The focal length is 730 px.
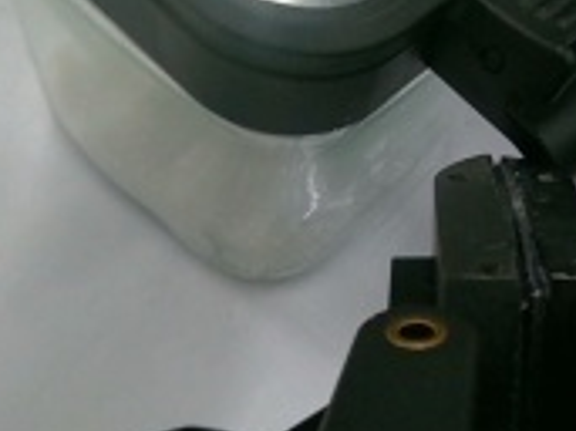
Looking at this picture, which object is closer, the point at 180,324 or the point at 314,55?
the point at 314,55

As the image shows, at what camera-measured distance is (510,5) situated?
0.282ft

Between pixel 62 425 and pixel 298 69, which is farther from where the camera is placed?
pixel 62 425

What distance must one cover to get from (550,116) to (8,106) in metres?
0.123

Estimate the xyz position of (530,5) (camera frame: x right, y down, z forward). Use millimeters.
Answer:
(30, -26, 87)

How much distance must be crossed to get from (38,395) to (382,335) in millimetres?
93

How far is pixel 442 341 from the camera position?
7.3 cm

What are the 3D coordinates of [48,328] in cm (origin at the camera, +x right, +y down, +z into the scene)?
(-4.5, 2.2, 15.3)

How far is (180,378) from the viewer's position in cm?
15.0

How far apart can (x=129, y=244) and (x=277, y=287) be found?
3.2 centimetres

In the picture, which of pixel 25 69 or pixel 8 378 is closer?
pixel 8 378

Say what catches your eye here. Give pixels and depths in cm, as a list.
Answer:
- lid latch [547,35]: 8.5 cm

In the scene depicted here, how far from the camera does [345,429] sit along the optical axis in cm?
6.3

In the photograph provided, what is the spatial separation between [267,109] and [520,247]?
39 millimetres

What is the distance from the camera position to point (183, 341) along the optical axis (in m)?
0.153

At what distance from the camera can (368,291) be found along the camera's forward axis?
16.0 cm

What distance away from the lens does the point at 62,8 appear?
0.121 metres

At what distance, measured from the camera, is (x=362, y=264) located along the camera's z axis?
0.532 ft
